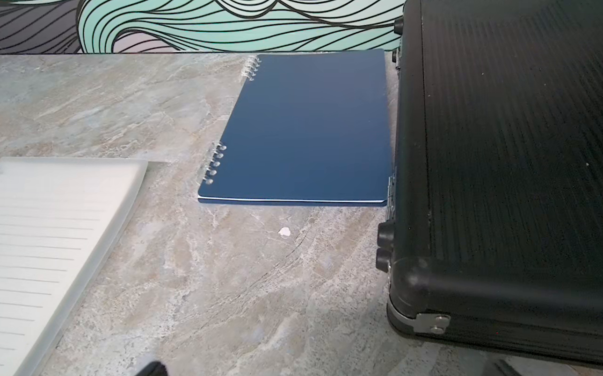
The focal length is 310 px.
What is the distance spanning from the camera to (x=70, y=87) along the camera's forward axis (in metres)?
0.399

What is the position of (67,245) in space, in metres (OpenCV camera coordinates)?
(-0.171, 0.040, 0.237)

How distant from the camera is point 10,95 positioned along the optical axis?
0.400 metres

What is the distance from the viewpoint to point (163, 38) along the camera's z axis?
1.550 ft

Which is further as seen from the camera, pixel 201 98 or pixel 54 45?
pixel 54 45

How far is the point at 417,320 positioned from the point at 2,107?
0.483 m

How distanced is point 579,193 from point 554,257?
0.041 m

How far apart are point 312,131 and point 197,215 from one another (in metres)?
0.125

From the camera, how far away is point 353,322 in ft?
0.607

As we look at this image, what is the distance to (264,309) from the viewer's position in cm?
19.4

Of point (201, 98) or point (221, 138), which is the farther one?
point (201, 98)

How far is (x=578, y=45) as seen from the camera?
0.222 m

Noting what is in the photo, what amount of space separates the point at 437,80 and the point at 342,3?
0.759ft

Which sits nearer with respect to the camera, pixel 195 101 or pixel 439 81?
pixel 439 81

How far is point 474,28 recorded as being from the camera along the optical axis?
25.4cm

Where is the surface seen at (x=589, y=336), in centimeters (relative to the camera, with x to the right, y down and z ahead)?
(12.0, 5.8, 12.4)

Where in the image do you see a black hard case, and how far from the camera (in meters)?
[579, 167], 0.157 meters

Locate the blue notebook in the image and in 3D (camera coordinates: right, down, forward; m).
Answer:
(308,132), at (0.007, -0.048, 0.296)

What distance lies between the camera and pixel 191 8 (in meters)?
0.443
